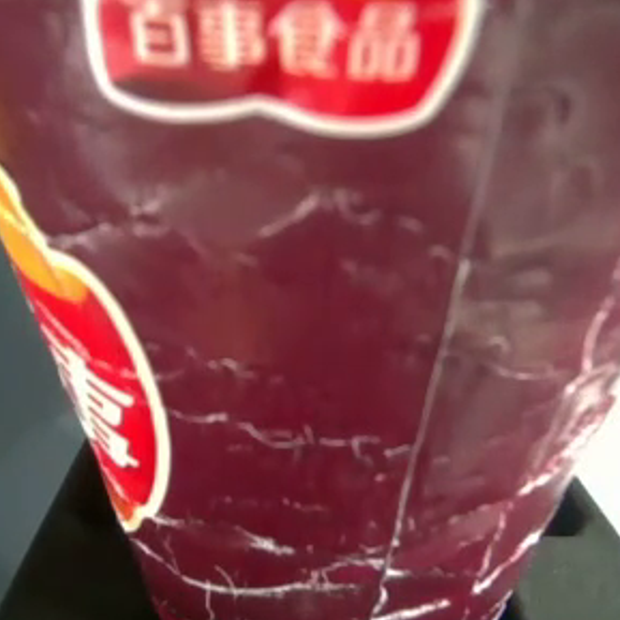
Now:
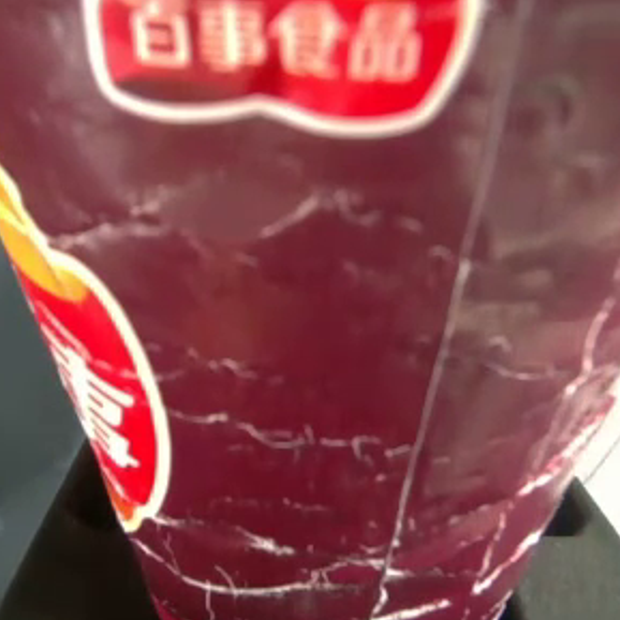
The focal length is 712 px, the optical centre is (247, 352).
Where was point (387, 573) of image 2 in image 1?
on the gripper
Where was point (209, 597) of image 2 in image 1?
on the gripper
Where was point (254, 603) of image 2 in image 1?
on the gripper
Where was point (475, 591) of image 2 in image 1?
on the gripper
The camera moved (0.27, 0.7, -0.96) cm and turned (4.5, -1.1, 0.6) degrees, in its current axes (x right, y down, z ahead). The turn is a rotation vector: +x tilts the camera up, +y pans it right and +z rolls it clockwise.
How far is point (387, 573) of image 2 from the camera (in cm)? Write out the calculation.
In image 1: it moves with the camera, so can't triangulate
Estimated depth ≈ 6.1 cm
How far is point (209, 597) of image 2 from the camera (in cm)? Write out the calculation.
In image 1: it moves with the camera, so can't triangulate
Estimated depth ≈ 6.6 cm
